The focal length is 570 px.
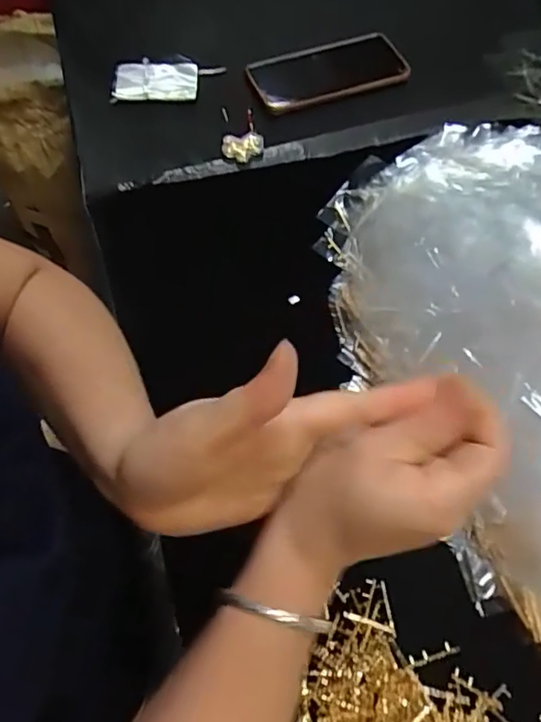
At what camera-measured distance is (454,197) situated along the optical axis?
18.97 inches

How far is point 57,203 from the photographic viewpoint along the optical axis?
3.200ft

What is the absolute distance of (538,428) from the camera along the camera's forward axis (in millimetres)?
384

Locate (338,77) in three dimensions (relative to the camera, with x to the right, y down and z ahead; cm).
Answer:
(7.1, -29.3, 58.9)

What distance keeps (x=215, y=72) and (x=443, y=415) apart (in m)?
0.50

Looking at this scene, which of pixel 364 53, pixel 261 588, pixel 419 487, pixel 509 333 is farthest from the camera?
pixel 364 53

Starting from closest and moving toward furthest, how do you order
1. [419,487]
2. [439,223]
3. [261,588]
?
[419,487] → [261,588] → [439,223]

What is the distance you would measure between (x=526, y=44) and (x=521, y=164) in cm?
25.3

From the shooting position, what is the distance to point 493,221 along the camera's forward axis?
45.8cm

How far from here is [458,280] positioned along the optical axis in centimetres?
43.1

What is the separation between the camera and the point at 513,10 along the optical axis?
2.186 feet

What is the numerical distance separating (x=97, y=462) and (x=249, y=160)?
1.223ft

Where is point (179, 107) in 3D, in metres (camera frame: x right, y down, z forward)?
(-0.093, -0.259, 0.583)

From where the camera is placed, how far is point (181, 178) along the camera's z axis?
54.7cm

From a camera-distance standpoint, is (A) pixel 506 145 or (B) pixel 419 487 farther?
(A) pixel 506 145

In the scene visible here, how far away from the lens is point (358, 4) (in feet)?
2.45

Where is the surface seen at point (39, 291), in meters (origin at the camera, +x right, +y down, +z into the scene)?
(-0.148, -0.045, 0.364)

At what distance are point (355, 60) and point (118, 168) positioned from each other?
284 millimetres

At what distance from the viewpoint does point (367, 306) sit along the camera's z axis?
46.6 centimetres

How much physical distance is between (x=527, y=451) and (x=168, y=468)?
258 millimetres

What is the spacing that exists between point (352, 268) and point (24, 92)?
67.2 centimetres

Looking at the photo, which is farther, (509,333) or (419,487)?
(509,333)

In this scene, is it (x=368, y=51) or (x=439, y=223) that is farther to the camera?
(x=368, y=51)
